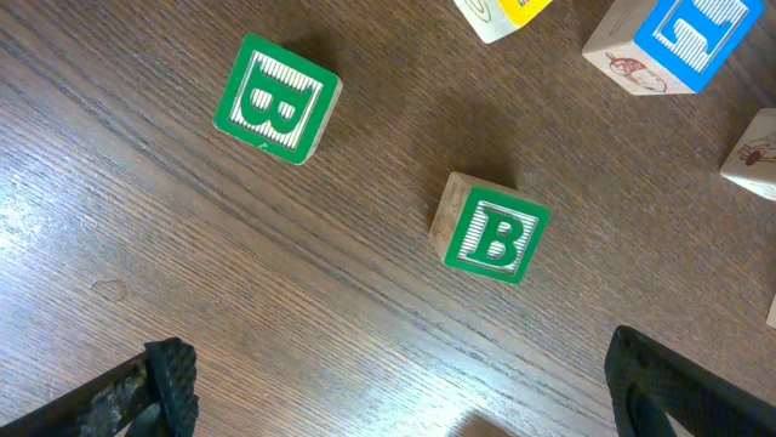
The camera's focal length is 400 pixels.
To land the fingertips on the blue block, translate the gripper 10 centimeters right, 7 centimeters up and 6 centimeters forward.
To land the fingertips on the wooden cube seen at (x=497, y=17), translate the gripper 4 centimeters right, 7 centimeters up and 7 centimeters forward.
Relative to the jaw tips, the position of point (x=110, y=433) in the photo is lower.
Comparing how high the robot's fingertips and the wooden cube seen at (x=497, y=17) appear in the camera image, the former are lower.
